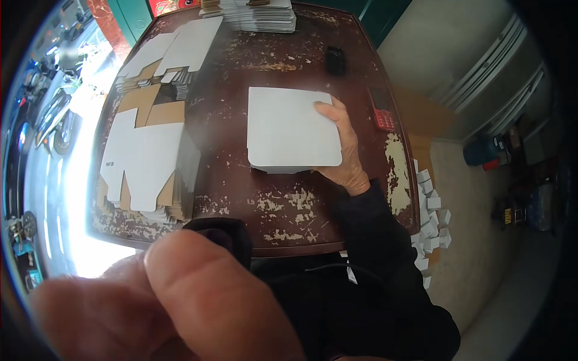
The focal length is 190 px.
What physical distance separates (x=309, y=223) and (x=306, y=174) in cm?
9.6

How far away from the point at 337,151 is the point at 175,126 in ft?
0.792

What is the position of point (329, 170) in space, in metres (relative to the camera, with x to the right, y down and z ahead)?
(0.060, -0.013, 0.245)

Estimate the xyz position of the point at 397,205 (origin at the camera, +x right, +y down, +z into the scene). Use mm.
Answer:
(268, 61, 381)

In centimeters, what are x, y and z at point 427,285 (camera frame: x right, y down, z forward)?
(120.6, 88.9, 102.3)

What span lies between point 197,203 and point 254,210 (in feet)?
0.370

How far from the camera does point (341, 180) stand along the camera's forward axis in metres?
0.263

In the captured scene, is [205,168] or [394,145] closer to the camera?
[205,168]

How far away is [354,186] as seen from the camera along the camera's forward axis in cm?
27.1

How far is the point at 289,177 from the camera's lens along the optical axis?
36.0cm

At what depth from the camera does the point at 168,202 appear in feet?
0.744

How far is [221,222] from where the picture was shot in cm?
18.0

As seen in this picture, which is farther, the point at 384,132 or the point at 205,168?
the point at 384,132

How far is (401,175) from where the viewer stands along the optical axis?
0.398 metres

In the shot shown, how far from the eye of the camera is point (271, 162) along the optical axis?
0.662 ft

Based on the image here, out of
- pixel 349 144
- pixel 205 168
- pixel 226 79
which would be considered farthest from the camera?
pixel 226 79

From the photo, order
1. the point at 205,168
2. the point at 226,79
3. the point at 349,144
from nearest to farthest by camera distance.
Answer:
the point at 349,144 → the point at 205,168 → the point at 226,79

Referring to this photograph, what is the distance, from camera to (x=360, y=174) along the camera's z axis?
0.269 m

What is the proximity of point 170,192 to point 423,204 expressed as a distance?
1408 mm

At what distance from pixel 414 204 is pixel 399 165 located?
10.8 cm

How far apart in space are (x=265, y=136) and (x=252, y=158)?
30 millimetres

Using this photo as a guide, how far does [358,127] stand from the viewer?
408 millimetres
